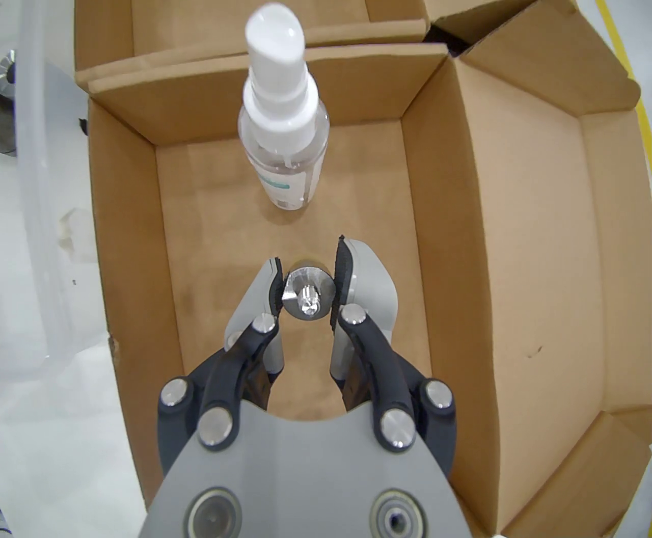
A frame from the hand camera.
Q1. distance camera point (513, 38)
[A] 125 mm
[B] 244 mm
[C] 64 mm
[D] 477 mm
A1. A

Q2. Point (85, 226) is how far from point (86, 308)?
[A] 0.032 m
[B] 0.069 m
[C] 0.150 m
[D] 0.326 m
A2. B

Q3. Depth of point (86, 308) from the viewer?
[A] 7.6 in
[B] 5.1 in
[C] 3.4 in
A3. A

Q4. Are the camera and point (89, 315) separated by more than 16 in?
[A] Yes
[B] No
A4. B

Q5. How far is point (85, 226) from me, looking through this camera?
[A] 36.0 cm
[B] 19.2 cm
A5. B

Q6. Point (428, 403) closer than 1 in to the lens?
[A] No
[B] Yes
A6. A

